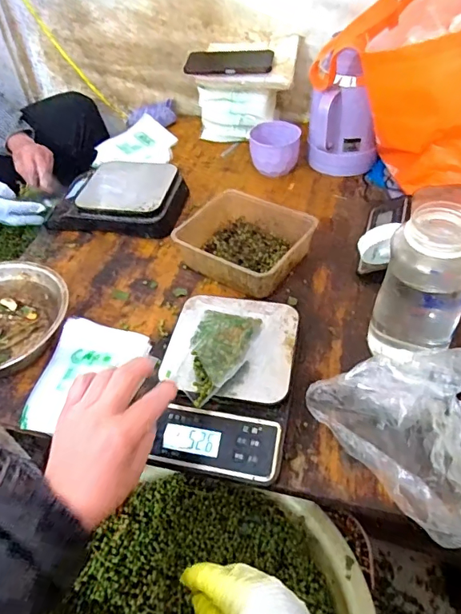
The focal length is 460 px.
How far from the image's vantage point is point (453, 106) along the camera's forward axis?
2.004 feet

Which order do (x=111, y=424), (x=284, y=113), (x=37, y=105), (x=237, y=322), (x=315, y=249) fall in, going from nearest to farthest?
1. (x=111, y=424)
2. (x=237, y=322)
3. (x=315, y=249)
4. (x=284, y=113)
5. (x=37, y=105)

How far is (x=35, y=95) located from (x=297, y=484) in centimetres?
110.1

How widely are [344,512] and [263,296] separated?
285 mm

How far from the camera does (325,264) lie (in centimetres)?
68.6

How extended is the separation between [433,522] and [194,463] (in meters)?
0.230

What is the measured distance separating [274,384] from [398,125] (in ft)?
1.452

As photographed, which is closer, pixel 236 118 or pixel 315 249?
pixel 315 249

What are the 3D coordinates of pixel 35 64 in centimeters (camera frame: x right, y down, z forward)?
(-44.8, -55.9, 105.2)

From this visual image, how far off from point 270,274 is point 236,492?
27.9cm

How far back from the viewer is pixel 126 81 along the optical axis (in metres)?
1.045

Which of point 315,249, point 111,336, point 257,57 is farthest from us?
point 257,57

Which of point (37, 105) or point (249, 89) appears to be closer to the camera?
point (249, 89)

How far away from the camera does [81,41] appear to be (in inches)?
39.41

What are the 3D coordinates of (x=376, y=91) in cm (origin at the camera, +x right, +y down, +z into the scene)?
(20.7, -30.5, 64.7)

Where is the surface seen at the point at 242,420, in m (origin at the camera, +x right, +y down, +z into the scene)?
(0.012, 0.120, 0.485)

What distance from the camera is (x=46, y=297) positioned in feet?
2.117

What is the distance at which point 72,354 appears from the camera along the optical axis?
1.911ft

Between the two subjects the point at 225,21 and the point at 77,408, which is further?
the point at 225,21

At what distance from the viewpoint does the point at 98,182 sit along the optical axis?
0.778m

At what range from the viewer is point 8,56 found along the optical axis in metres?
1.082

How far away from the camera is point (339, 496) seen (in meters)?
0.457

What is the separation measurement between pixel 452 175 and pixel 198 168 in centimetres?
44.9
